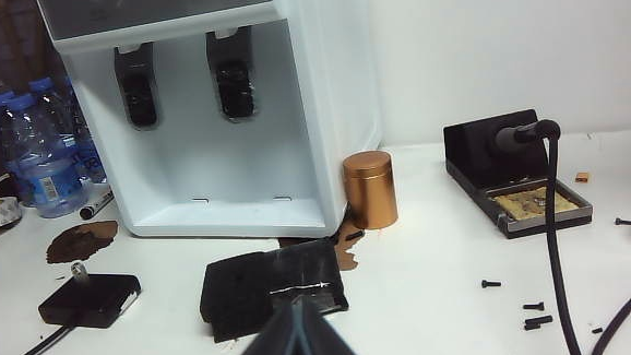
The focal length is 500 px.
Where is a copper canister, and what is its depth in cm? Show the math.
Position in the image: (367, 169)
Edges: (364, 151), (375, 228)
Apparent size = √((375 − 364)² + (228 − 151)²) = 78 px
Actual size ≈ 7.3 cm
Depth = focal length × actual size / apparent size = 500 × 7.3 / 78 = 46.8 cm
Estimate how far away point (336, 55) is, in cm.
46.4
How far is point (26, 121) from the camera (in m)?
0.639
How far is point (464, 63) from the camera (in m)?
0.586
